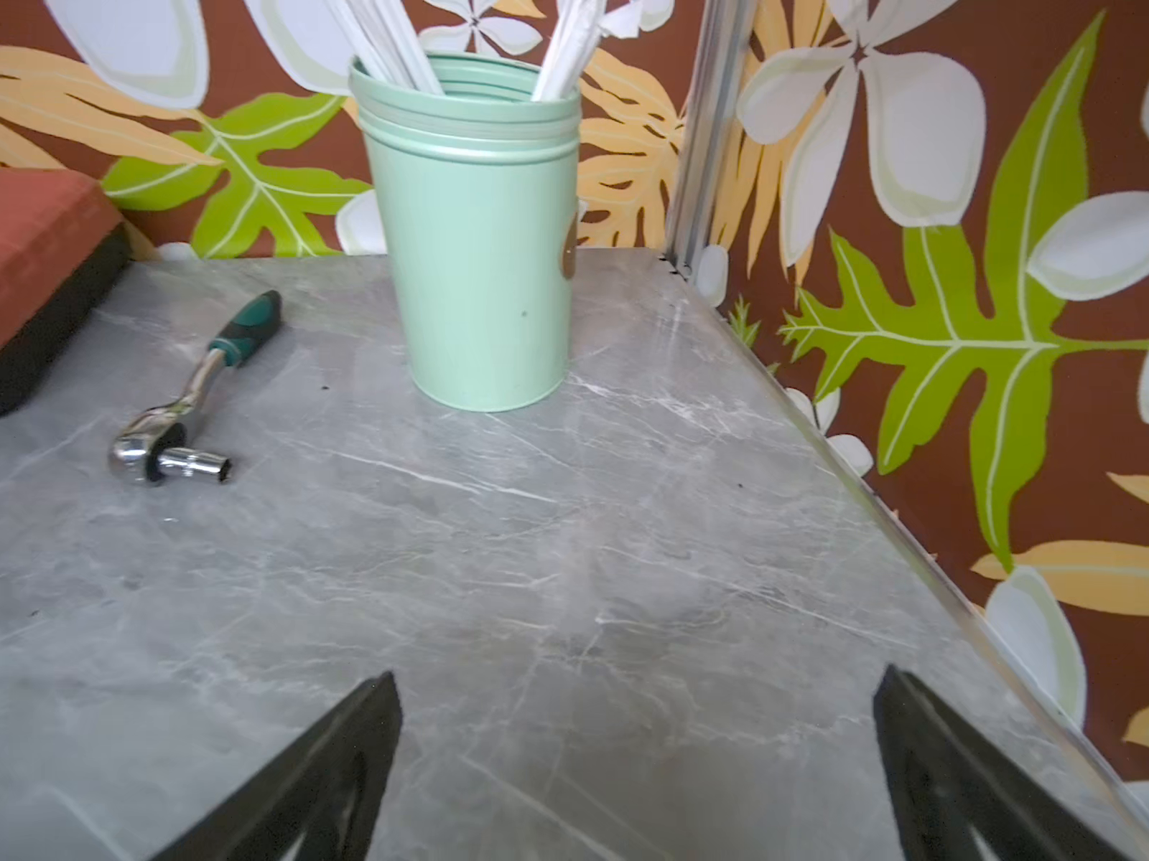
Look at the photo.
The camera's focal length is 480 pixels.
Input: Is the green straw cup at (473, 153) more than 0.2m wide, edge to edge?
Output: No
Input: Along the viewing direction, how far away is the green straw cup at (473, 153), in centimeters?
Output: That's 20.7cm.
